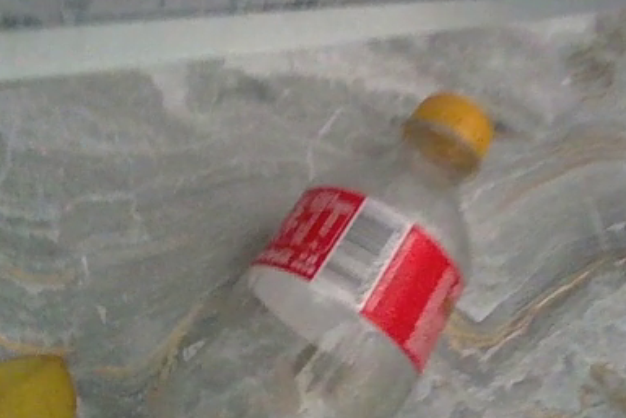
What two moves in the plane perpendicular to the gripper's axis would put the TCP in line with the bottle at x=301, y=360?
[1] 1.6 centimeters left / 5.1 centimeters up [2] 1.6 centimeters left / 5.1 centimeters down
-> 2
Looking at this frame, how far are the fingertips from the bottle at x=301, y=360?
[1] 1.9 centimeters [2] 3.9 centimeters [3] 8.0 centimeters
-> 3
